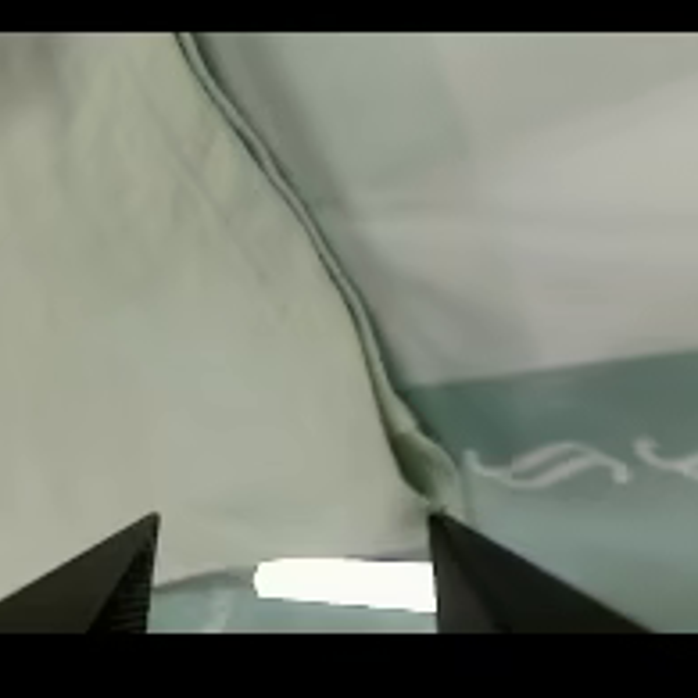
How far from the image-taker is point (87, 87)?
18.7 cm

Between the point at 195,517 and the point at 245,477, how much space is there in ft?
0.088

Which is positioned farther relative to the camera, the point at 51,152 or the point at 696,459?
the point at 51,152

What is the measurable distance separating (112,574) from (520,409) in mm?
84

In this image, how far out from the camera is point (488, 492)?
169 millimetres

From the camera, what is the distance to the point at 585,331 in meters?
0.146

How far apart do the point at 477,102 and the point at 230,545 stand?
0.441 ft

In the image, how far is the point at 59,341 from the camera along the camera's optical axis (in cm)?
23.3

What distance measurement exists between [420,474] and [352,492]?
0.020 metres

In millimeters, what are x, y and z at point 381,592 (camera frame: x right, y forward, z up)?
(8, 198, -59)

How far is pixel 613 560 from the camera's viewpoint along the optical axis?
0.159m

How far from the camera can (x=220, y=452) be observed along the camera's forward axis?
8.25 inches

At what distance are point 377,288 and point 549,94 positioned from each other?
0.049 m

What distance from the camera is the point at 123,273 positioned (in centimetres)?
20.6

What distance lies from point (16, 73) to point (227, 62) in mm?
67

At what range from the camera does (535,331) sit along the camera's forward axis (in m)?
0.151

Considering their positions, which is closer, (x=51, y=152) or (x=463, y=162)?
(x=463, y=162)

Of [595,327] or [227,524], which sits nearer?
[595,327]

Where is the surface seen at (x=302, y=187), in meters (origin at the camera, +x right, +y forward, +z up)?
(-0.009, 0.167, 0.033)

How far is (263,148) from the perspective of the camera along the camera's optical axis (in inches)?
6.63

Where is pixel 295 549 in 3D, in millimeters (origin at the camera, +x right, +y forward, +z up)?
(-14, 207, -51)
